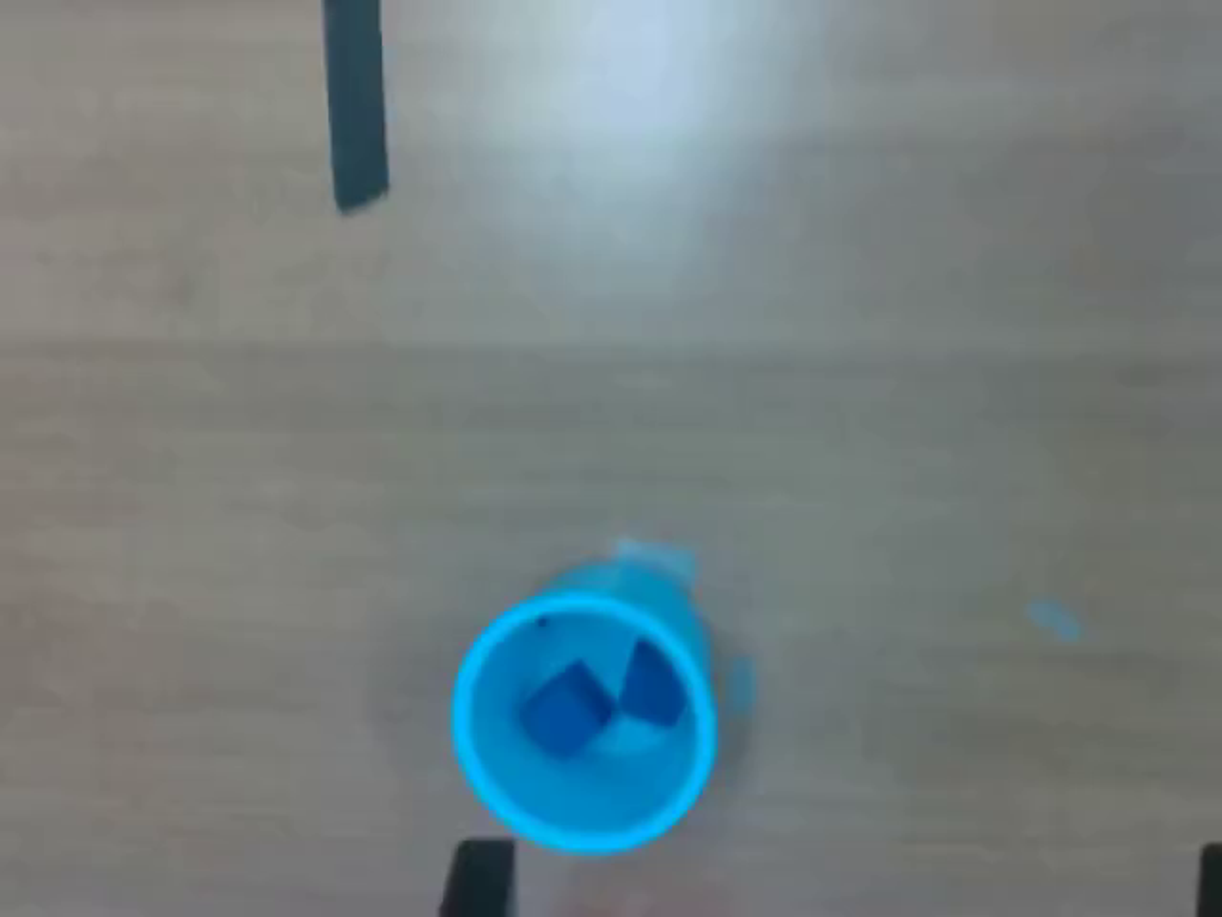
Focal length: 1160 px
Setting something down next to the cube at (569, 707) but not between the dark strip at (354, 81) and the cube at (569, 707), which side of the cube at (569, 707) should it go, right or left?
right
To swap the dark strip and the cube at (569, 707), which way should someone at the camera slide the dark strip, right or left?
right
Taking image rows numbered from the top, is the row of the dark strip minus the row of the cube at (569, 707) negative or positive?
negative
